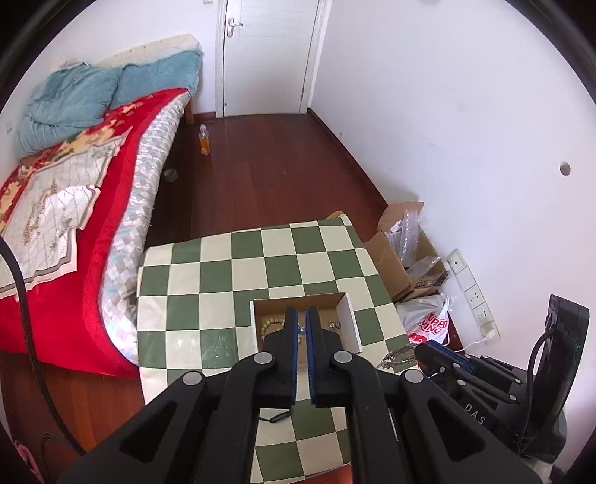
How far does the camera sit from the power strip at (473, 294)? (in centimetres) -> roughly 74 centimetres
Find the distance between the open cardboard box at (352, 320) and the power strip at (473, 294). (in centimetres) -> roughly 73 centimetres
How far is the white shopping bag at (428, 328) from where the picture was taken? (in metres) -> roughly 0.73 metres
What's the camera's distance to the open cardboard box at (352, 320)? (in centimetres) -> roughly 38 centimetres
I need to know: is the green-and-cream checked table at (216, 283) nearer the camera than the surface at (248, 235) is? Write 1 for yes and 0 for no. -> 1
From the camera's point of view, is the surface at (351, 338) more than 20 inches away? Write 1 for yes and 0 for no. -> 0
